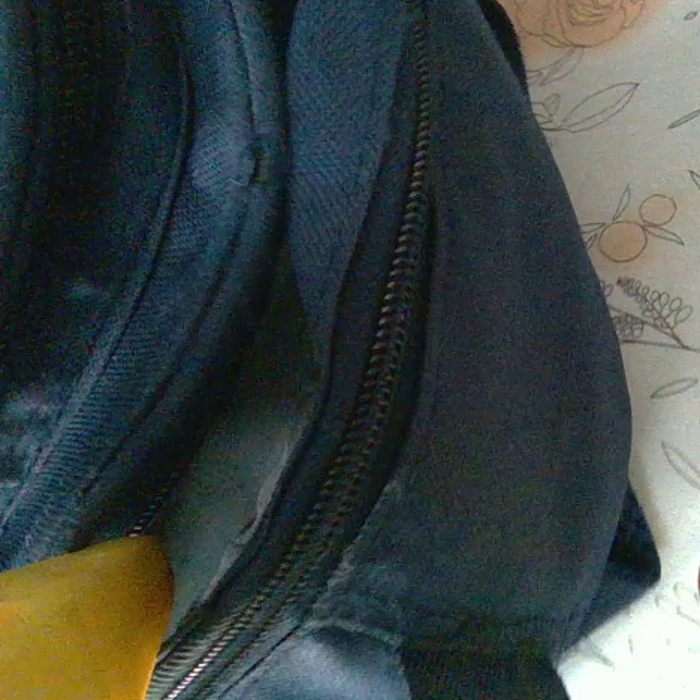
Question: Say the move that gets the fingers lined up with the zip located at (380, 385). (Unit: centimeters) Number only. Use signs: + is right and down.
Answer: [-1, -3]

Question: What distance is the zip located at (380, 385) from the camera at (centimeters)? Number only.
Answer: 8

